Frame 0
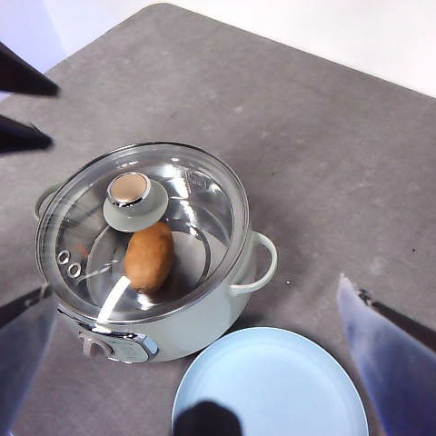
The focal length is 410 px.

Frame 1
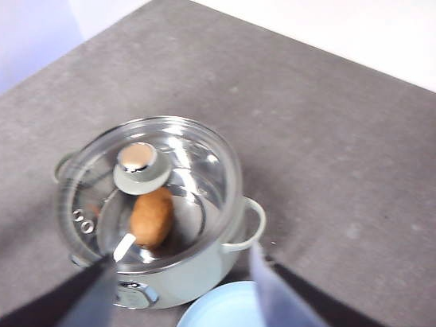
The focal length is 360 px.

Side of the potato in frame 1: left.
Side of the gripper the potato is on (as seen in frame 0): left
